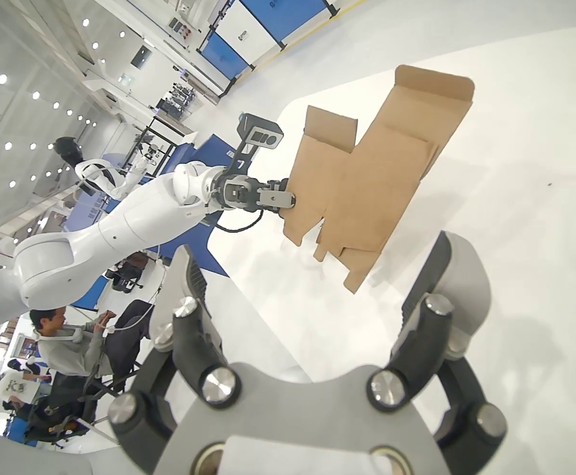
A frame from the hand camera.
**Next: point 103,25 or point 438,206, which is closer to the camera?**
Of point 103,25 and point 438,206, the shallower in depth is point 438,206.

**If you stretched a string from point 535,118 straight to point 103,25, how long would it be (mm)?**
The segment joining point 535,118 and point 103,25 has a length of 7144 millimetres.

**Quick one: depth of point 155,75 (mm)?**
Point 155,75 has a depth from the camera of 5104 millimetres.

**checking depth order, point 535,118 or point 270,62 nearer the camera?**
Between point 270,62 and point 535,118, the nearer to the camera turns out to be point 535,118.

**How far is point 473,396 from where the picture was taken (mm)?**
The estimated depth of point 473,396 from the camera is 65 millimetres.

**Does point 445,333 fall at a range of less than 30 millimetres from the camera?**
No.

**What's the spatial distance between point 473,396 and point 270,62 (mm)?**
Point 473,396 and point 270,62 sit about 5227 millimetres from each other.

